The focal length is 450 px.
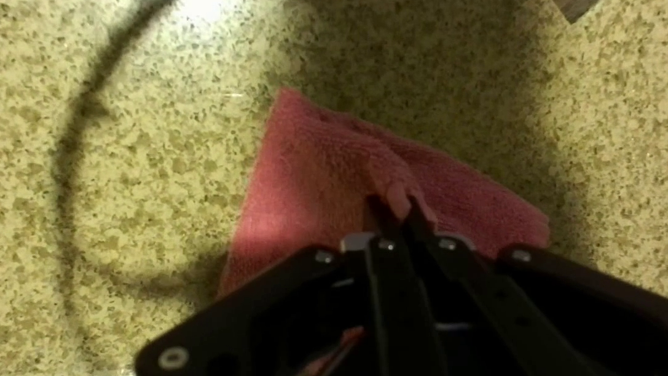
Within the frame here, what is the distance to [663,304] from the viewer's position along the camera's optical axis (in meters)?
0.105

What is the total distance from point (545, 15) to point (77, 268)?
0.962 ft

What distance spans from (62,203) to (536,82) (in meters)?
0.270

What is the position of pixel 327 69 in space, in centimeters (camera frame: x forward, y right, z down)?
(24.3, -0.4, -6.4)

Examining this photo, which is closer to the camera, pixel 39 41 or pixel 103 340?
pixel 39 41

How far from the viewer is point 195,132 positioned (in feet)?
0.759

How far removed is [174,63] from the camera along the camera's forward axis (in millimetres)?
224

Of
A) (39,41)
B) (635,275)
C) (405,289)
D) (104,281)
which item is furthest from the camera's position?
(635,275)

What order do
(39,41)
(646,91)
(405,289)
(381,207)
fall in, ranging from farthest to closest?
1. (646,91)
2. (39,41)
3. (381,207)
4. (405,289)

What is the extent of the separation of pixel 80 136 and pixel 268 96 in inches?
3.78

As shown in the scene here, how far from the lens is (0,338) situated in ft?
0.731

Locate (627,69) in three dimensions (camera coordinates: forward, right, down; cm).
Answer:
(28.3, 17.8, -7.2)

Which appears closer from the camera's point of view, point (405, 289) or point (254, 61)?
point (405, 289)

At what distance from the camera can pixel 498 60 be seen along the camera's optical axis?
0.865 feet

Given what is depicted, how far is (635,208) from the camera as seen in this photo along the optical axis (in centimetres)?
30.1

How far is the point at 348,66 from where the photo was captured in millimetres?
245

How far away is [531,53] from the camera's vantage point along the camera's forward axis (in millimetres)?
268

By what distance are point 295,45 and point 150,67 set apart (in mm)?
75

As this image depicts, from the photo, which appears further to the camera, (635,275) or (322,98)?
(635,275)

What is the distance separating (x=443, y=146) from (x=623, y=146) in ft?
0.396

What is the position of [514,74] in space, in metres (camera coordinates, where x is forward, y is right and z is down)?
(0.268, 0.105, -0.066)

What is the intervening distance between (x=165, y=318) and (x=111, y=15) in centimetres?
15.8

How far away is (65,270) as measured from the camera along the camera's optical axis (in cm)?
22.6
